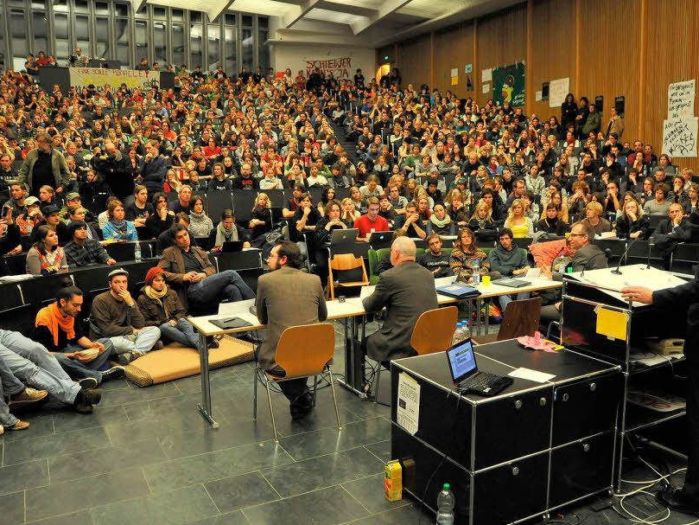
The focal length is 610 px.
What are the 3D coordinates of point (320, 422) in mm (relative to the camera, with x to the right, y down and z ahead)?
(-208, 1172, 4498)

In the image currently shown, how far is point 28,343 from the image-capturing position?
4.76m

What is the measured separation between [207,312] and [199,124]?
948 centimetres

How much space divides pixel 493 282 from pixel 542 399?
3001mm

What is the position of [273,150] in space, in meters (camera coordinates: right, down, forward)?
(-1.55, -2.29, 12.51)

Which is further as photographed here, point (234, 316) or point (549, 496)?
point (234, 316)

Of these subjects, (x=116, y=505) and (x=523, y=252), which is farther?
(x=523, y=252)

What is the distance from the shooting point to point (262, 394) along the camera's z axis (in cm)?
512

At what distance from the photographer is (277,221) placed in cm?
941

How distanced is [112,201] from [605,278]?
6128 millimetres

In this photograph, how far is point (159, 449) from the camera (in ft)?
13.4

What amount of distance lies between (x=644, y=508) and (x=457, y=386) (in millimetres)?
1295

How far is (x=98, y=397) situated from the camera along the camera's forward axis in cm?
472

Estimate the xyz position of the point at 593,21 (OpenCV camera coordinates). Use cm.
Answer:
(620, -613, 1556)

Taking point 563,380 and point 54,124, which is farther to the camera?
point 54,124

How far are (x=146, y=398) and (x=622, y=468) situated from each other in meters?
3.56

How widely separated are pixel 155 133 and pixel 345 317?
9312 mm

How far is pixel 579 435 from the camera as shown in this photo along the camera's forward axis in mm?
3178

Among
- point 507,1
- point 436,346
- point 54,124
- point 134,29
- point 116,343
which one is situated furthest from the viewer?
point 134,29

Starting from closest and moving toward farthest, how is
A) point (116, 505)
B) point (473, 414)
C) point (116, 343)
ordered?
point (473, 414) → point (116, 505) → point (116, 343)

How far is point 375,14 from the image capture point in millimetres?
19760

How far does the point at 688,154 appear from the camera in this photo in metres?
13.5

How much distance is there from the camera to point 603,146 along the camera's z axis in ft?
45.6
